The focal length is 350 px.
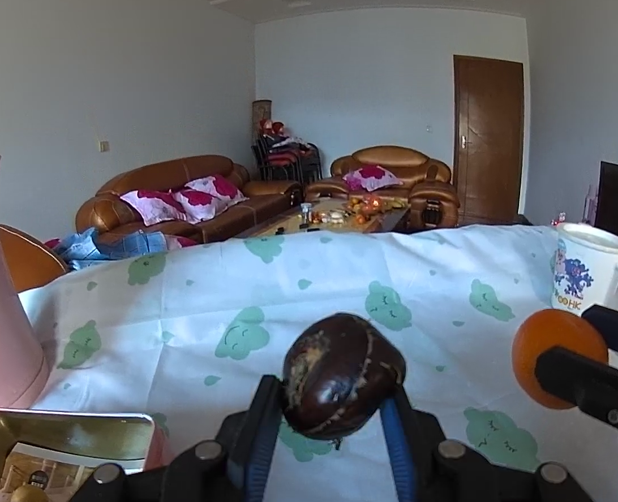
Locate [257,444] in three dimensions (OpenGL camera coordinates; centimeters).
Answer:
(-1.4, -4.8, -7.7)

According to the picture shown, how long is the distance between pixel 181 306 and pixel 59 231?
2469mm

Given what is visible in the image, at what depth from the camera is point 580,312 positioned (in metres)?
0.290

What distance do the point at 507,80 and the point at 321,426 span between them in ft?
15.047

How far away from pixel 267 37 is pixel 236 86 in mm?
954

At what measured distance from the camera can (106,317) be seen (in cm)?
30.9

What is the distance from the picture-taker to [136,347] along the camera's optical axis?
292 mm

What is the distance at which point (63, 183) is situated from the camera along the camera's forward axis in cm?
208.3

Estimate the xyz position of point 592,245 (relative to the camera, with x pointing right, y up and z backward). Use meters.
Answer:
(0.286, 0.017, -0.265)

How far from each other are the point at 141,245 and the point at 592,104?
10.674ft

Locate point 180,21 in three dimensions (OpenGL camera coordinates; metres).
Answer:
(-1.380, 2.492, -2.918)

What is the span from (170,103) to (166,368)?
3.461 m

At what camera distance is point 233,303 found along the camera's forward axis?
335 mm

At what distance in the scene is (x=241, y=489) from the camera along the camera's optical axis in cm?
6.3

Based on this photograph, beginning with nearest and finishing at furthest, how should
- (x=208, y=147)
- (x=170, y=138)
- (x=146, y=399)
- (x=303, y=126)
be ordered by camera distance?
1. (x=146, y=399)
2. (x=170, y=138)
3. (x=208, y=147)
4. (x=303, y=126)

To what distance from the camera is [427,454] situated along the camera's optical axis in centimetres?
6.9

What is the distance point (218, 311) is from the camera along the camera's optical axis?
1.079ft

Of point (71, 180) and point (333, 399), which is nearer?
point (333, 399)

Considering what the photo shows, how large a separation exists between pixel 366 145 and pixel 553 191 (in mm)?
2282

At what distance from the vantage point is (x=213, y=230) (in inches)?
93.18

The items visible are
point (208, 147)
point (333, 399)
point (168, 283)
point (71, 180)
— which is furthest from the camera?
point (208, 147)

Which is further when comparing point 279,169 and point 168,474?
point 279,169
